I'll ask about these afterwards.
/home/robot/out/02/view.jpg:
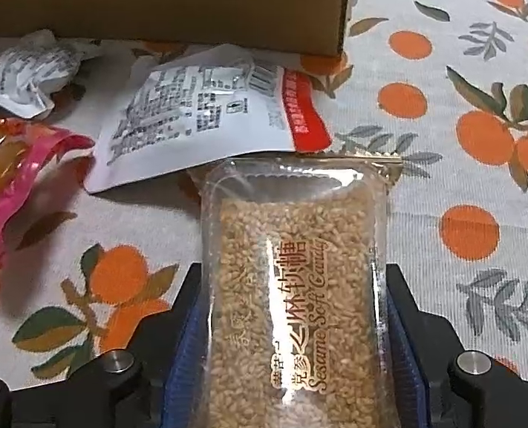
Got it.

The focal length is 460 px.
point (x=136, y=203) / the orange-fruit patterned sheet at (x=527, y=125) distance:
15.4 cm
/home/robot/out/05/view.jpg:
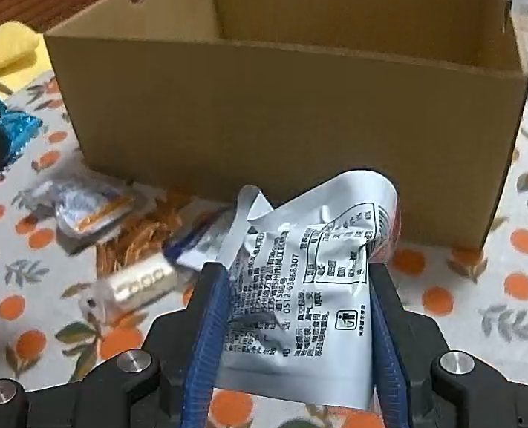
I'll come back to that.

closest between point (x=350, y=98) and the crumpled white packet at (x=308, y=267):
The crumpled white packet at (x=308, y=267)
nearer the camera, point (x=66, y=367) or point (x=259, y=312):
Point (x=259, y=312)
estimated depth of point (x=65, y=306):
26.3 cm
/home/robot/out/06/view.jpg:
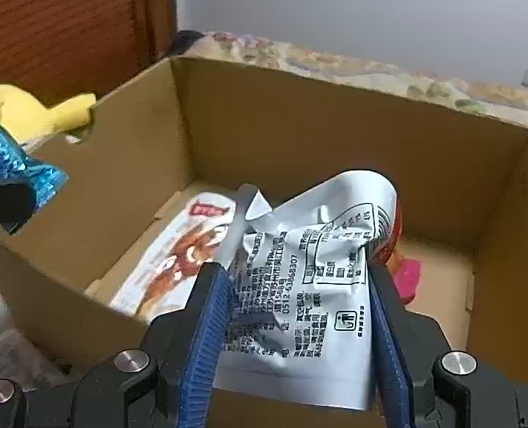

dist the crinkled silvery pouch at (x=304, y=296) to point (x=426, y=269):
27.3 cm
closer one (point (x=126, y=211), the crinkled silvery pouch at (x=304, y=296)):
The crinkled silvery pouch at (x=304, y=296)
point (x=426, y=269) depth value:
35.0 cm
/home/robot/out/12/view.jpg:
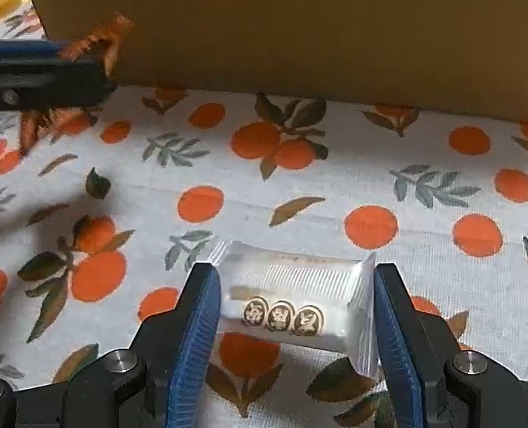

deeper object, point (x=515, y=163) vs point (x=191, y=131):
Point (x=191, y=131)
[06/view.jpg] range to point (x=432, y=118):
31.1 cm
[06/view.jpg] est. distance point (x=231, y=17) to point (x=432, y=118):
212.4 cm
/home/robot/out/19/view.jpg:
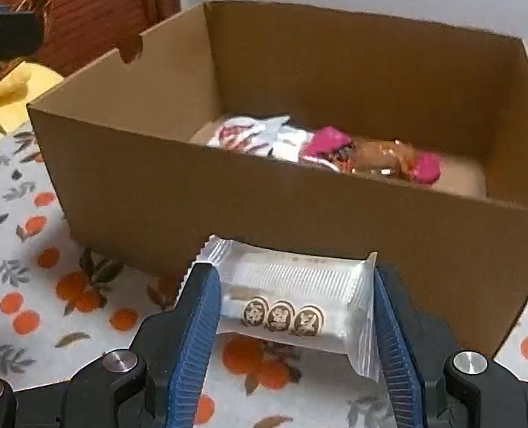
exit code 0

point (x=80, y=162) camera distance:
26.2 cm
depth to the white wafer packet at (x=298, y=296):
11.5 cm
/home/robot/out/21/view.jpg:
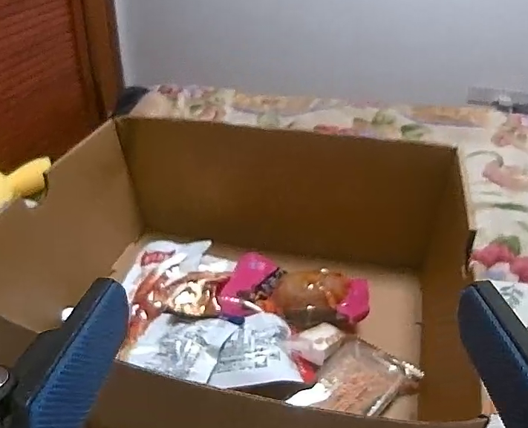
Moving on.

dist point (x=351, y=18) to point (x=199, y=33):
75.9 cm
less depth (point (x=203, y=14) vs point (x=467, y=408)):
Point (x=467, y=408)
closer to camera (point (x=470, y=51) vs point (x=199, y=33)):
Point (x=470, y=51)
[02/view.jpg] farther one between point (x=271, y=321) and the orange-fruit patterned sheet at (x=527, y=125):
The orange-fruit patterned sheet at (x=527, y=125)
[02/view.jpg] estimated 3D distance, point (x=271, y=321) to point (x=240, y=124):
6.7 cm
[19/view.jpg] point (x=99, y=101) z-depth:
31.5 cm
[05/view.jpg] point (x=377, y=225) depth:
11.4 cm
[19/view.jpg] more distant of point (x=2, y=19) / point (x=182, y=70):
Point (x=182, y=70)
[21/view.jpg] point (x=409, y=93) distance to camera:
203.1 cm
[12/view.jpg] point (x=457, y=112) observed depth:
20.5 cm
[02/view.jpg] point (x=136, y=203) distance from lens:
15.2 cm
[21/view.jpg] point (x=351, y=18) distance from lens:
189.4 cm
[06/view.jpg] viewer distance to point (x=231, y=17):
219.3 cm
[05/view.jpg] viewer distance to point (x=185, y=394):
7.6 cm
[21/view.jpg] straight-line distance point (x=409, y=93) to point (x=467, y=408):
205.8 cm
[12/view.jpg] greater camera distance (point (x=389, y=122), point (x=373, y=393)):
Point (x=389, y=122)
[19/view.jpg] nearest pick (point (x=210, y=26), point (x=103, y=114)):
Point (x=103, y=114)
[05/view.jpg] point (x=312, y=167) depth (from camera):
26.4 cm
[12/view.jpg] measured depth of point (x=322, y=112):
22.3 cm
